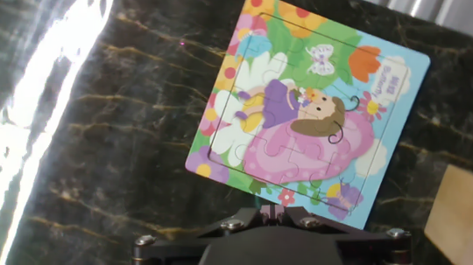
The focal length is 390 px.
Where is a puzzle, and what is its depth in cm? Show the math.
Position in the image: (317, 85)
Endpoints: (216, 78), (394, 146)
Size in the image = sqrt((394 - 216)^2 + (146 - 78)^2) = 191 px
Actual size: about 14.8 cm
Distance = focal length * actual size / size in the image = 390 * 14.8 / 191 = 30.2 cm
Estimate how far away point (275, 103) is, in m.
0.31
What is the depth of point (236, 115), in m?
0.31
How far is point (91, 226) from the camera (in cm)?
31.6
